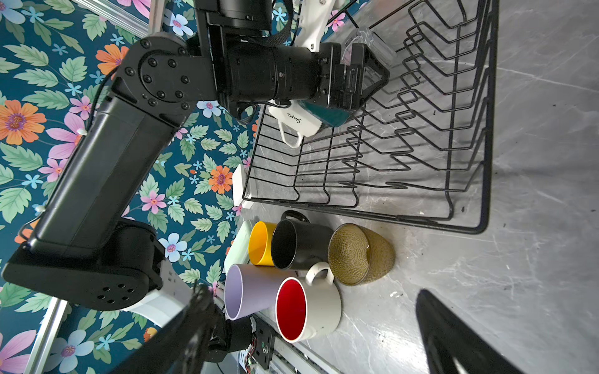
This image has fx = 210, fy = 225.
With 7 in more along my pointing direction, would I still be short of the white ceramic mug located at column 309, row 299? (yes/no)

No.

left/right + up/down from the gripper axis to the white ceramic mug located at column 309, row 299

0.1 in to the left, 7.8 in down.

